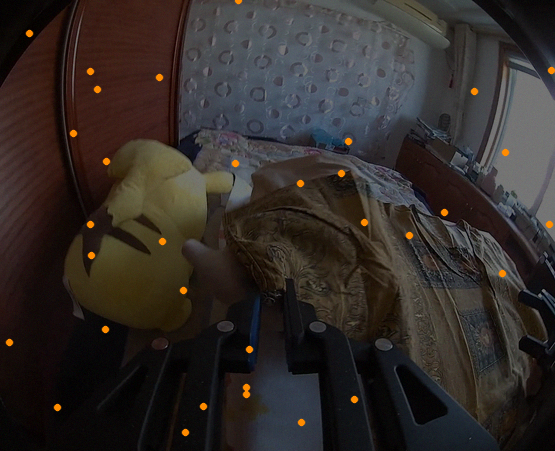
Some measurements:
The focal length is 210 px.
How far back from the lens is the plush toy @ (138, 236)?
approximately 28.0 centimeters
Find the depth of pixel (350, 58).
approximately 133.3 centimeters
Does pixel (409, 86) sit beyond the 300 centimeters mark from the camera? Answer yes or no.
no
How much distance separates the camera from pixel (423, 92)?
approximately 143.8 centimeters
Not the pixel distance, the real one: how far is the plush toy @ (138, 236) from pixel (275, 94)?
approximately 180.1 centimeters
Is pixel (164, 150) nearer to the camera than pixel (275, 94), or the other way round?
pixel (164, 150)
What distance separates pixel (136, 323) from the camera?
approximately 27.3 centimeters
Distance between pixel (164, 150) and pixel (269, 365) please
approximately 37.2 centimeters
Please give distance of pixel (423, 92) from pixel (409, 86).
approximately 21.3 centimeters
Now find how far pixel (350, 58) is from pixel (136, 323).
approximately 219.7 centimeters
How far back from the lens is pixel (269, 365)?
approximately 13.4 centimeters
